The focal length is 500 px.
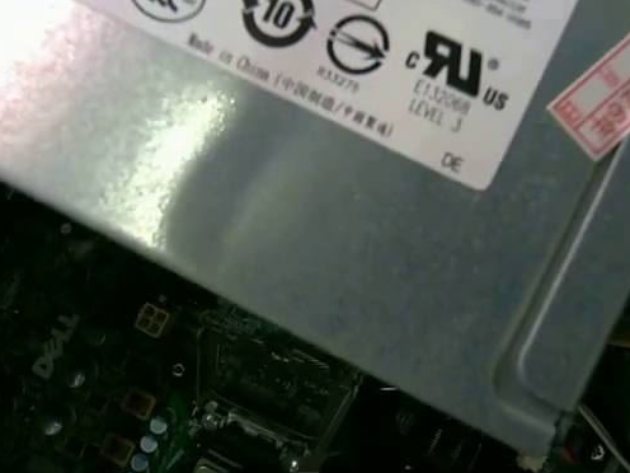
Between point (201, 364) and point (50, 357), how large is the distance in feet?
0.191

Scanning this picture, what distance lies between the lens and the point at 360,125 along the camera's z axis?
4.7 centimetres

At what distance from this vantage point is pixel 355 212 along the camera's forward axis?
0.047 metres

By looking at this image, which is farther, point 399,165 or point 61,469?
point 61,469

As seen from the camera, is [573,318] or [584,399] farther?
[584,399]

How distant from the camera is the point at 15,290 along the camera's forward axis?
0.197 metres

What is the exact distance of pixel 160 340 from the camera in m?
0.192

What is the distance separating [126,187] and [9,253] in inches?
7.04

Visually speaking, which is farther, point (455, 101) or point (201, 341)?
point (201, 341)

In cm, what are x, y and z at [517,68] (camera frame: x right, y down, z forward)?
(1.9, -1.6, 4.6)

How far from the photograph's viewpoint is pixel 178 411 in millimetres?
189

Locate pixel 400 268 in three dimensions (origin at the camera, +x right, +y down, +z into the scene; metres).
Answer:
(0.008, 0.003, 0.046)

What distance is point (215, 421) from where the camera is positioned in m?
0.188

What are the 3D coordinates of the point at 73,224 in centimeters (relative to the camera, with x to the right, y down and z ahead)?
(-9.3, -0.5, 19.6)

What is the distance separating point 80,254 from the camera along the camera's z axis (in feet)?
0.642

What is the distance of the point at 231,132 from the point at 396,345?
0.083 ft

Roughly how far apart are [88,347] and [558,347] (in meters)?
0.187

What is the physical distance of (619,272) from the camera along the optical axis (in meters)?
0.045

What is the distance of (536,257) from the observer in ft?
0.149

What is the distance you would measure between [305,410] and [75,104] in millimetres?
159

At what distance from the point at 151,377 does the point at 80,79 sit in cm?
16.2
